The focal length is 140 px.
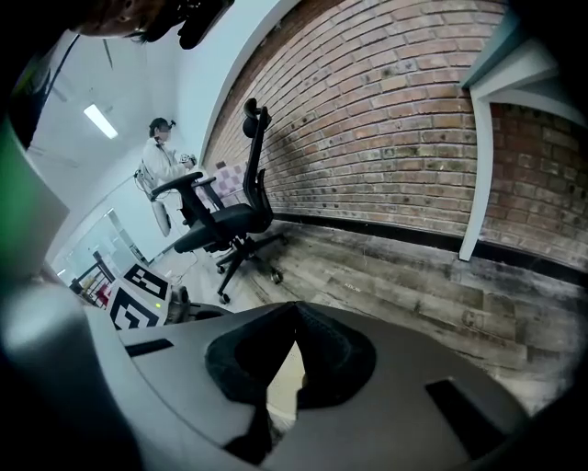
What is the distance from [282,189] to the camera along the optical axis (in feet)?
4.133

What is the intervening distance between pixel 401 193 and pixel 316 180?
544mm

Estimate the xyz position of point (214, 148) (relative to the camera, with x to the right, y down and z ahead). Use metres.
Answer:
(-1.332, -1.369, 1.831)

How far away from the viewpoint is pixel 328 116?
0.592 m

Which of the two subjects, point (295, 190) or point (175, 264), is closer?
point (295, 190)

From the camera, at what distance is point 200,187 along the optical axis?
955 millimetres

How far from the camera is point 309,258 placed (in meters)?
0.899

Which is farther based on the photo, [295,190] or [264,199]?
[295,190]

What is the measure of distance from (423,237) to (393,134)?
0.537 metres

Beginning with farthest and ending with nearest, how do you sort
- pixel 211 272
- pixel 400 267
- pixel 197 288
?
pixel 211 272, pixel 197 288, pixel 400 267

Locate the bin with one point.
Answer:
(280, 382)

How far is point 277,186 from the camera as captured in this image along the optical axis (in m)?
1.291

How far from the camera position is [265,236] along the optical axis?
1.390 m

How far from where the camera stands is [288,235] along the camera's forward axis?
48.81 inches

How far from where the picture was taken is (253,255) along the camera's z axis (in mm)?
881

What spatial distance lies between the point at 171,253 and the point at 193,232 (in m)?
2.975

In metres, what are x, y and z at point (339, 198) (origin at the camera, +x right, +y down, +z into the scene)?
(0.278, -0.235, 0.882)

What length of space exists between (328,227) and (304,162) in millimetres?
534
